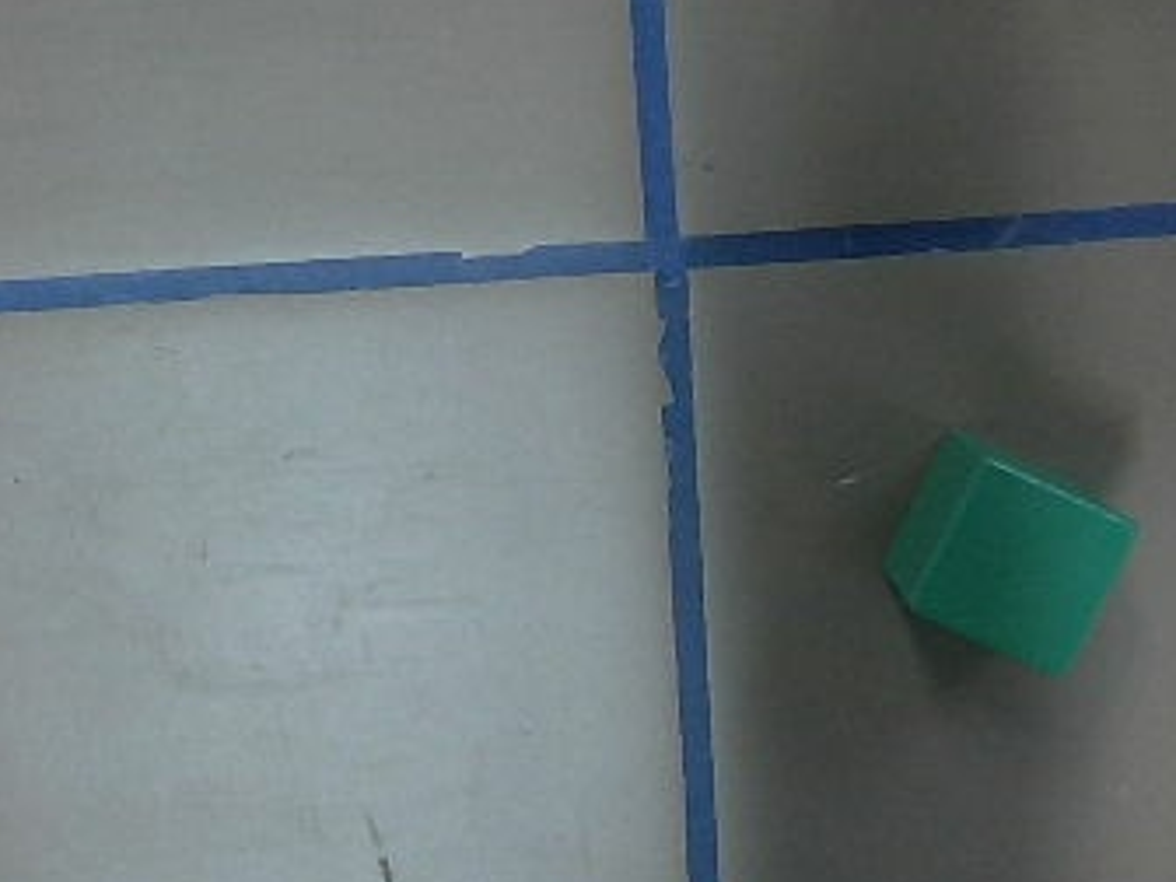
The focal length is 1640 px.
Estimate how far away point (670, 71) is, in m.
0.490
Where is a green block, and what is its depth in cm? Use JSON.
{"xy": [1009, 561], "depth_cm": 47.4}
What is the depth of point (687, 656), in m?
0.530
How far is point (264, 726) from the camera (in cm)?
53.9
